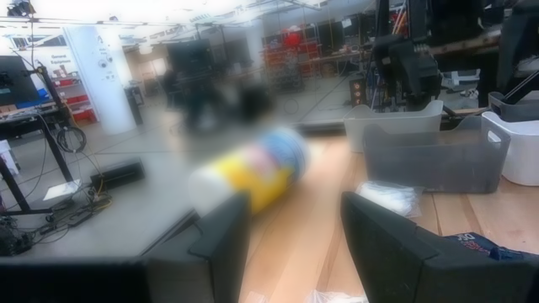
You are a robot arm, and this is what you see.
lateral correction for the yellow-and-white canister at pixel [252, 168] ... left: 0.042 meters
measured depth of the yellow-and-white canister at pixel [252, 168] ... 0.429 meters
